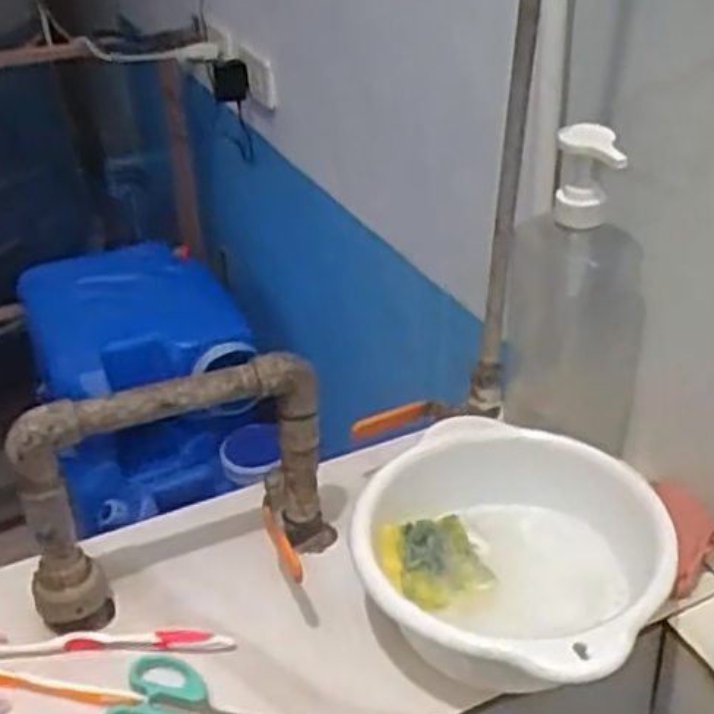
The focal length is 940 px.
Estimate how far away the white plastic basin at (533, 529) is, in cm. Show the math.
Edges: (350, 554), (677, 554)
True size ≈ 21.7 cm
Size in pixels = 677 − 350 = 327 px
Distance from the camera = focal length × true size / size in pixels = 940 × 21.7 / 327 = 62.4 cm
